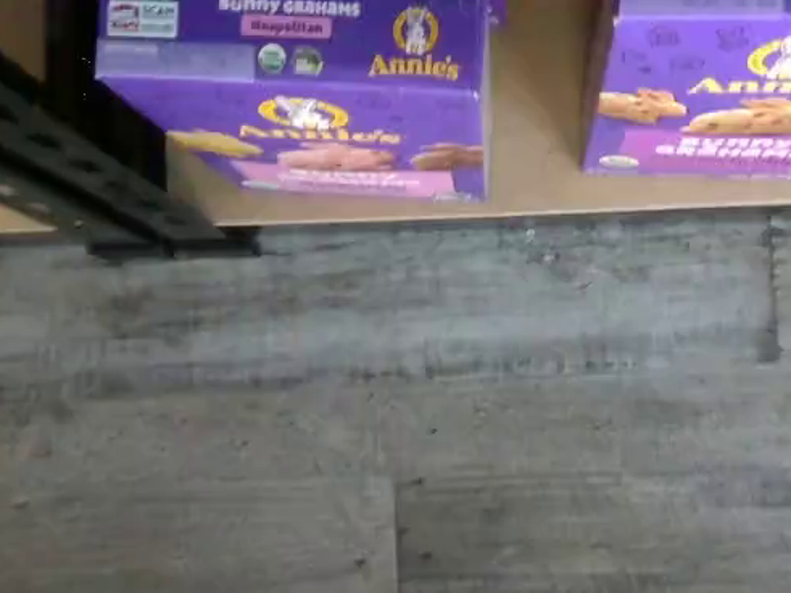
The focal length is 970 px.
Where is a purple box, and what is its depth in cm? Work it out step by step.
Location: (355, 97)
Edges: (123, 98), (487, 98)
Size in pixels = 487 - 123 = 364 px
Real size ≈ 13.8 cm
Distance from the camera = focal length · real size / size in pixels = 970 · 13.8 / 364 = 36.8 cm
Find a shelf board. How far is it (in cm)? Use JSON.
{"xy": [542, 49], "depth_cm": 54.1}
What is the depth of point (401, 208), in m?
0.54
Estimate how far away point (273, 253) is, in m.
0.62
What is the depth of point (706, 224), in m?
0.60
